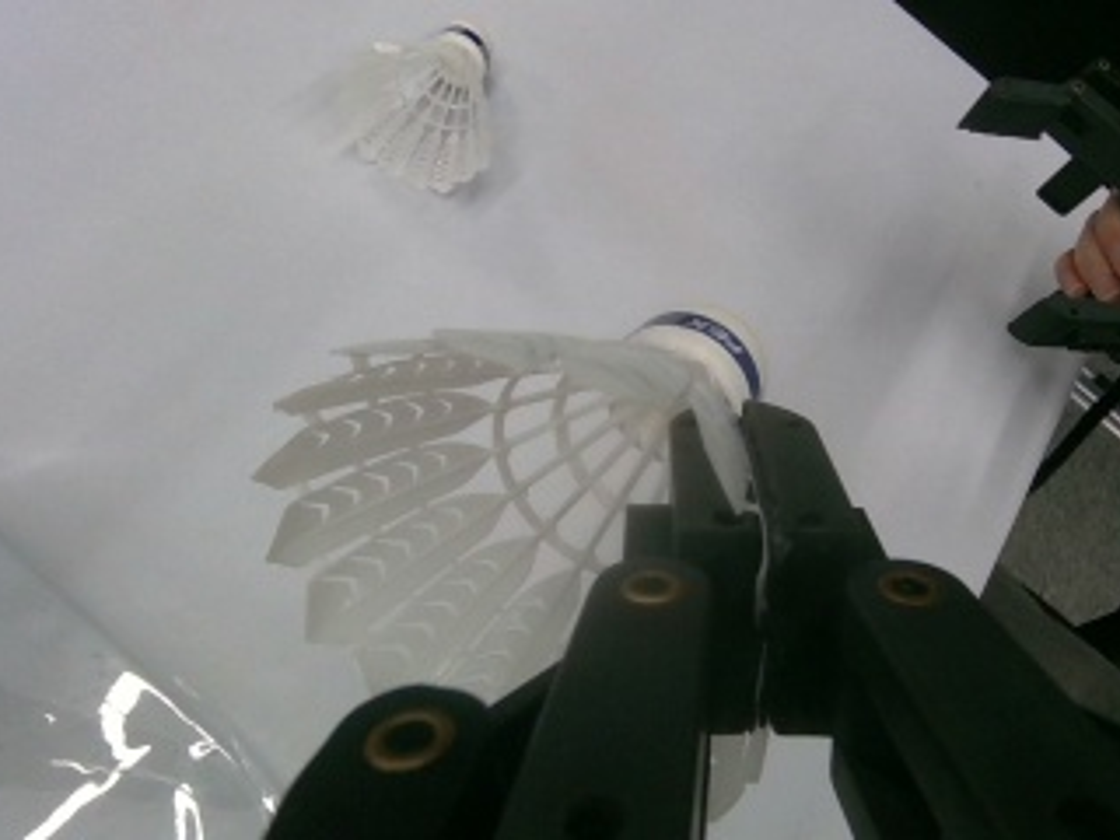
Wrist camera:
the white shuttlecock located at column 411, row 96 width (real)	6.3 cm.
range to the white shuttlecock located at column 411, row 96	34.4 cm.
